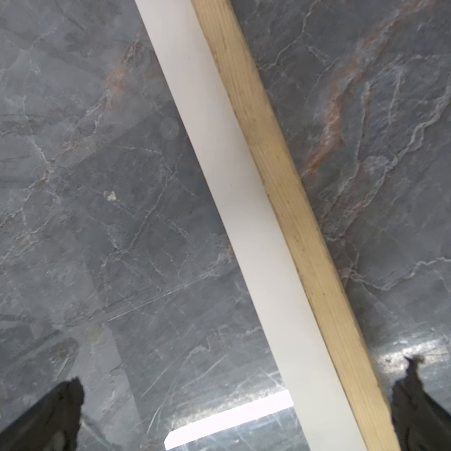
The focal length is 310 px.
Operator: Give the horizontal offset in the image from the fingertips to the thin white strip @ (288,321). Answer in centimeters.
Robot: right by 2.8
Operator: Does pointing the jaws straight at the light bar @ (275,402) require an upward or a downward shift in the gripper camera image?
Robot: down
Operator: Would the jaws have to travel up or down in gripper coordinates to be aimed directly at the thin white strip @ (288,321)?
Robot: down
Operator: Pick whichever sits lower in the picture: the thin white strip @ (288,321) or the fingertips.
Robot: the fingertips
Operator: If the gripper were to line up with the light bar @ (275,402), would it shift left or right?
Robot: right
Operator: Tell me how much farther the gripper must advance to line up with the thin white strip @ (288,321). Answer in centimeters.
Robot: 5.3
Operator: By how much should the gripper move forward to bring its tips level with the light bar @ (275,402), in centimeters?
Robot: 4.0
